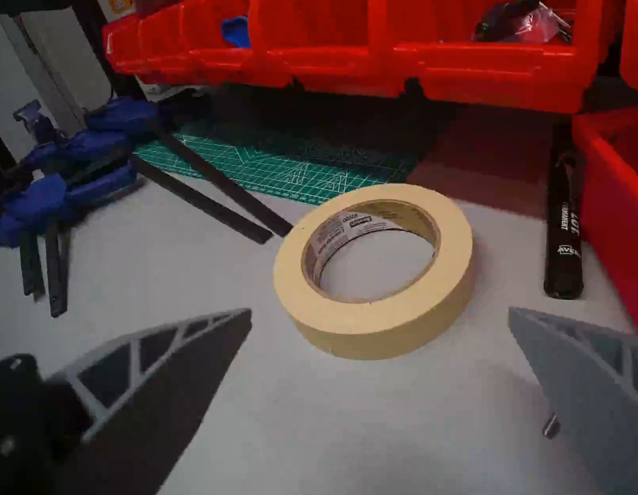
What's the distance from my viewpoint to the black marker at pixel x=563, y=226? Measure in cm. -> Approximately 18.9 centimetres.
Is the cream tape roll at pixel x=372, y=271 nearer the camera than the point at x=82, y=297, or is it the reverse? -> The cream tape roll at pixel x=372, y=271.
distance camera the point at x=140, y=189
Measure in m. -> Approximately 0.439 metres.
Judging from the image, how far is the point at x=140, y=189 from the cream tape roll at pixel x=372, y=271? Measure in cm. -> Approximately 31.7 centimetres.
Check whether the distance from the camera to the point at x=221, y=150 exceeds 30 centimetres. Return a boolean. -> True
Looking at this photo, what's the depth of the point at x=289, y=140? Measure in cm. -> Approximately 40.9 centimetres.
